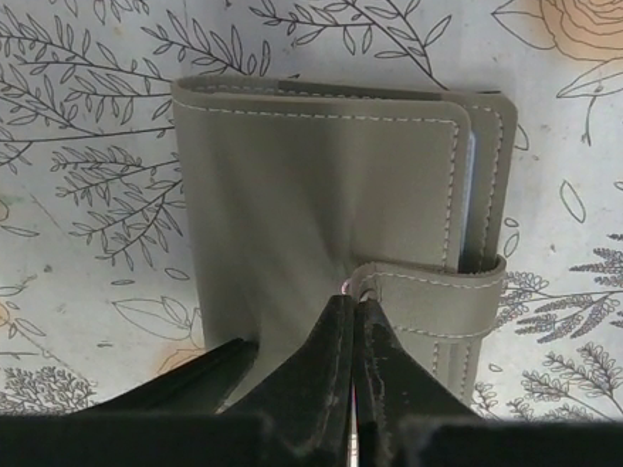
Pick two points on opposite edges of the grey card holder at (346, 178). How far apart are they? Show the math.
Physical span ≈ 8.1 cm
Edge pixels: (191, 237), (497, 239)
Apparent span = √((497 - 191)² + (239 - 237)²) = 306 px
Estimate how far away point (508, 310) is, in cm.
17.6
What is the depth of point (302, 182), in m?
0.150
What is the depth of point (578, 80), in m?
0.143
